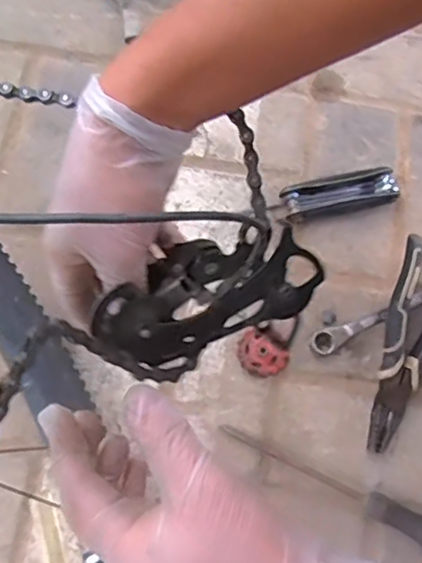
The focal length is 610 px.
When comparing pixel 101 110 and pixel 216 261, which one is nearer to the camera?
pixel 101 110

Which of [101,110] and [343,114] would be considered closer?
[101,110]

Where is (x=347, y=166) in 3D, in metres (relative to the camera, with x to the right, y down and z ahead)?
(0.140, -0.118, 0.620)

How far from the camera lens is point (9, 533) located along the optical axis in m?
0.551

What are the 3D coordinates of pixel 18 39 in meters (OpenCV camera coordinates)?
(-0.208, -0.261, 0.644)

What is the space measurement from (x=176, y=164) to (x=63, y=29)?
0.422 meters

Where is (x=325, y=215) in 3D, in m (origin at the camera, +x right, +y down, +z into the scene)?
(0.112, -0.065, 0.593)

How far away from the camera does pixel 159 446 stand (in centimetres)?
29.1

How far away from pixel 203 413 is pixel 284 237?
0.266 metres

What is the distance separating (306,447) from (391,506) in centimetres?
8.4

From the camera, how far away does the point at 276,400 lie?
568 mm

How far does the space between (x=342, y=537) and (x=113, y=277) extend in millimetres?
353

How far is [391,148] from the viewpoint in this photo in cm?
62.5

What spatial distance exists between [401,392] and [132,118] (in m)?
0.388

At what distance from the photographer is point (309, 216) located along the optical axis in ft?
1.935

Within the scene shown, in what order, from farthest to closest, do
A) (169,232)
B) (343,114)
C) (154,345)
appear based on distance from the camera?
(343,114)
(169,232)
(154,345)

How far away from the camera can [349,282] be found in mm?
594

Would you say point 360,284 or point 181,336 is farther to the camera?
point 360,284

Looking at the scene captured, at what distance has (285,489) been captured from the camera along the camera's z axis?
1.798 feet

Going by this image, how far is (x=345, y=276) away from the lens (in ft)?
1.953

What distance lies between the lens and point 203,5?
0.854 feet

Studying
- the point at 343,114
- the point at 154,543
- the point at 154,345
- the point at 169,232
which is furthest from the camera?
the point at 343,114

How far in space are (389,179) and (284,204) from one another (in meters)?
0.107
